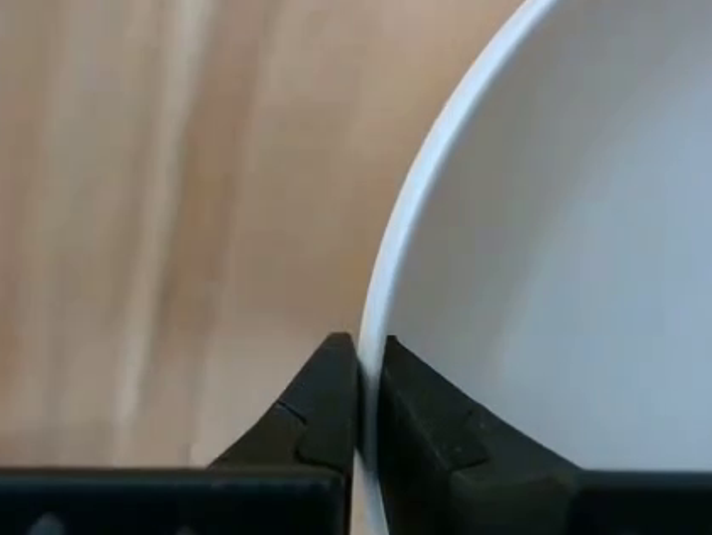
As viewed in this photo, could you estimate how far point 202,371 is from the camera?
126 millimetres

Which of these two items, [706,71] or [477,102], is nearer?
[477,102]

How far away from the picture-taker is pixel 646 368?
0.14m

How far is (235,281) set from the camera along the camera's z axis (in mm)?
123

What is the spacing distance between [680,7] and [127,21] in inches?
4.33

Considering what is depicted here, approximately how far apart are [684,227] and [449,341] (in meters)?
0.07

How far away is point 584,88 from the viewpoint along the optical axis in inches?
4.39

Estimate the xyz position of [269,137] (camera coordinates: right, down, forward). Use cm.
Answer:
(-1.9, -2.8, 11.8)

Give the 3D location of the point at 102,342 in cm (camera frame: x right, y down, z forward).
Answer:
(-5.7, 1.7, 11.9)

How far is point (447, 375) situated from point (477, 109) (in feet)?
0.18

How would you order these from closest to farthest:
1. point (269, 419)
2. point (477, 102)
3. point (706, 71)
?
point (269, 419), point (477, 102), point (706, 71)

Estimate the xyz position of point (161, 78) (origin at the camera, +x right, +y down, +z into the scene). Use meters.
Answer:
(-0.040, -0.039, 0.109)

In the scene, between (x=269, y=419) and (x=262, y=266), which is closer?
(x=269, y=419)

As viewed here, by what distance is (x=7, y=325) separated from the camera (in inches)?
4.43

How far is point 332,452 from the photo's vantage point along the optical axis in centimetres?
6.2

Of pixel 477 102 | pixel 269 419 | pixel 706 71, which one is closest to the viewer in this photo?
pixel 269 419

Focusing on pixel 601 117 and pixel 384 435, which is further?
pixel 601 117

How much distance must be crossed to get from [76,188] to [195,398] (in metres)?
0.05

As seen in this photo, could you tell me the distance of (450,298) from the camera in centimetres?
11.4

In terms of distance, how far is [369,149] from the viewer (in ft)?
0.41

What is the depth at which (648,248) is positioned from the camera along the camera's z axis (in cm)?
13.3

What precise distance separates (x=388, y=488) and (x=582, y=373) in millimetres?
71

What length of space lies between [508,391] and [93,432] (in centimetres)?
9.6
